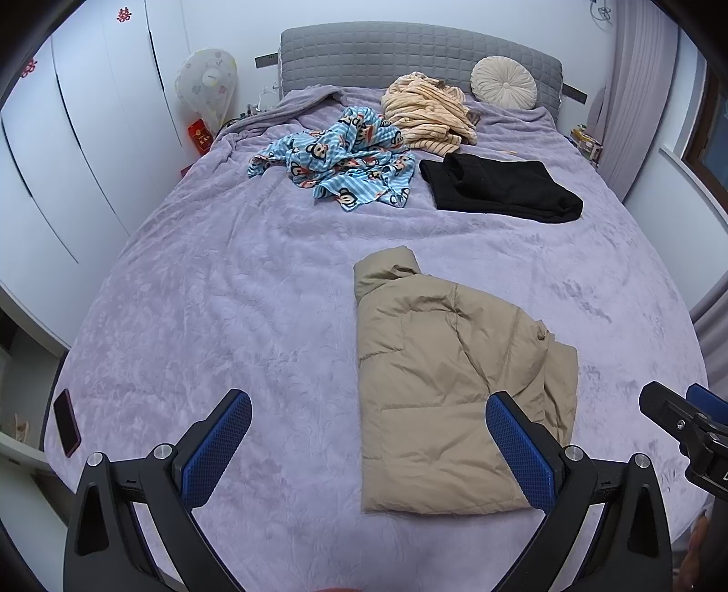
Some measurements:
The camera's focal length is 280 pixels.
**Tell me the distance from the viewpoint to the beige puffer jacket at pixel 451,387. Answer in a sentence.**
The image puts the beige puffer jacket at pixel 451,387 at a depth of 11.6 inches.

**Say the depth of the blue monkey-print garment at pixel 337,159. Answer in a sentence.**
From the lens, the blue monkey-print garment at pixel 337,159 is about 26.1 inches away.

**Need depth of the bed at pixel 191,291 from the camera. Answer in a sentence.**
The distance from the camera to the bed at pixel 191,291 is 19.5 inches.

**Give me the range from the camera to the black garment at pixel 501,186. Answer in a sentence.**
In camera coordinates, the black garment at pixel 501,186 has a depth of 25.9 inches.

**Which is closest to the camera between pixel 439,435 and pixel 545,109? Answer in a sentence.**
Between pixel 439,435 and pixel 545,109, the lens is nearest to pixel 439,435.

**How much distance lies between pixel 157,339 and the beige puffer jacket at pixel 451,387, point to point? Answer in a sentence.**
The straight-line distance between pixel 157,339 and the beige puffer jacket at pixel 451,387 is 20.8 inches.

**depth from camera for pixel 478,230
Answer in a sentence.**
The distance from the camera to pixel 478,230 comes out to 23.5 inches.

